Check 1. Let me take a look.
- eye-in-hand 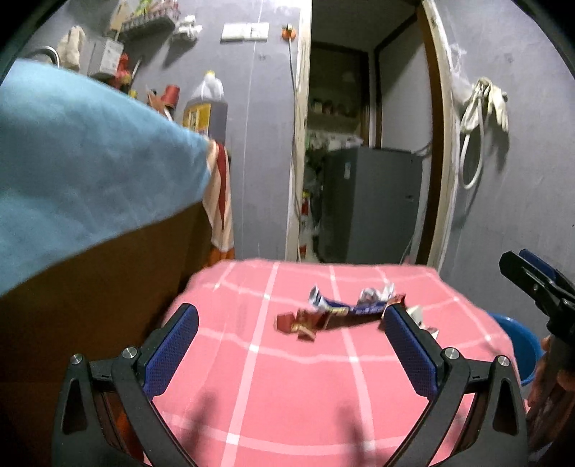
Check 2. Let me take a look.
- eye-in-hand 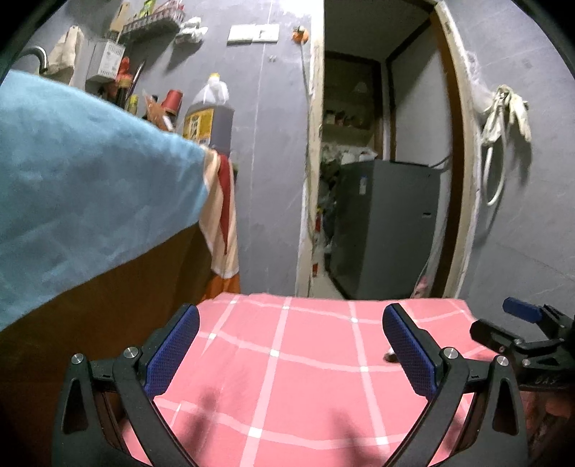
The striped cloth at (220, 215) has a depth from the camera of 421 mm.
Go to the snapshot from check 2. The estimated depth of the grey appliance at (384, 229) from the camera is 1076 mm.
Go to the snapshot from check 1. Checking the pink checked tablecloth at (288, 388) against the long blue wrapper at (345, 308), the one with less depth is the pink checked tablecloth.
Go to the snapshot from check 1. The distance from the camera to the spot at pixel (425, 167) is 1142 mm.
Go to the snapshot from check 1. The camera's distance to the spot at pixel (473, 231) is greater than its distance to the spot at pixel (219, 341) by 565 mm.
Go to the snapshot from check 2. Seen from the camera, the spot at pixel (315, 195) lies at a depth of 676 mm.
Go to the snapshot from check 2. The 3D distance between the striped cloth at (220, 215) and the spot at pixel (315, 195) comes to 348 mm.
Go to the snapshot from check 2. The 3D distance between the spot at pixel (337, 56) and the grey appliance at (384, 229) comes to 1799 mm.
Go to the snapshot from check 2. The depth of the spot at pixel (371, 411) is 150 mm.
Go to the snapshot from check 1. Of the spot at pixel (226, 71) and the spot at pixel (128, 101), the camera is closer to the spot at pixel (128, 101).
